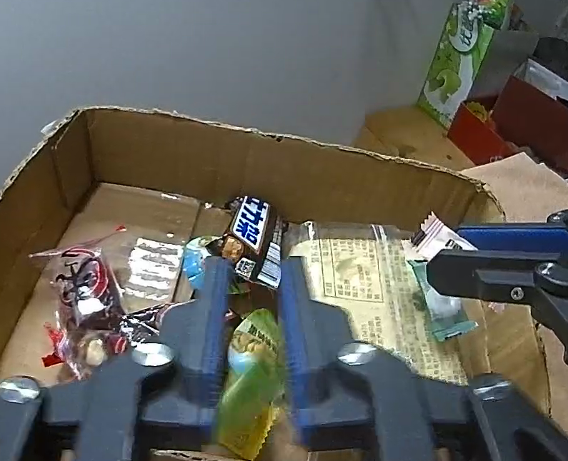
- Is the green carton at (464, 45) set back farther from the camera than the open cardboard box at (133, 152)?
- Yes
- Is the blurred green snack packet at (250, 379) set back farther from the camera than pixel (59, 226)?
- No
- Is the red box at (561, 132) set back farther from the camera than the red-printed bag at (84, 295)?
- Yes
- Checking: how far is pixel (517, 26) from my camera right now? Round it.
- 76 cm
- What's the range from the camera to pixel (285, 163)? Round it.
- 26 cm
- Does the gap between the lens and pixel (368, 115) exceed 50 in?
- No
